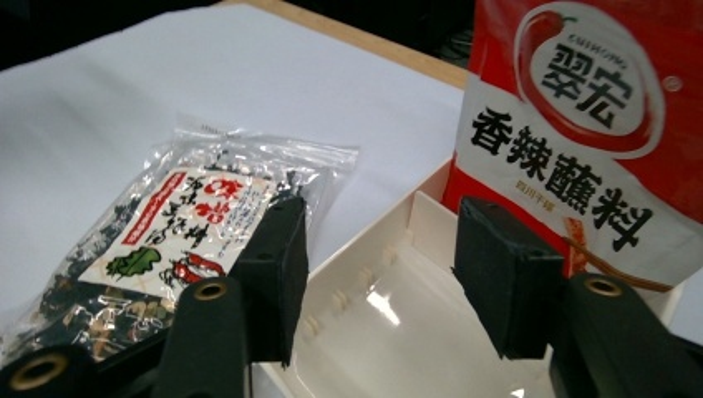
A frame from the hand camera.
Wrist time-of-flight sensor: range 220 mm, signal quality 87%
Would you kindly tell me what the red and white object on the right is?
It is a packet of food seasoning with Chinese writing on it.
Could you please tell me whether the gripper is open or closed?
It is open.
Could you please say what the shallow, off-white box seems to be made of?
It seems to be plastic.
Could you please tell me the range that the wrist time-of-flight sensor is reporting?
220 mm
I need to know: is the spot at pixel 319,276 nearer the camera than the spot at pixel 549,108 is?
no
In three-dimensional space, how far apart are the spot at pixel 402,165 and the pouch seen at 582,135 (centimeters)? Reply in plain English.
Between the spot at pixel 402,165 and the pouch seen at 582,135, the distance is 18.3 centimetres.
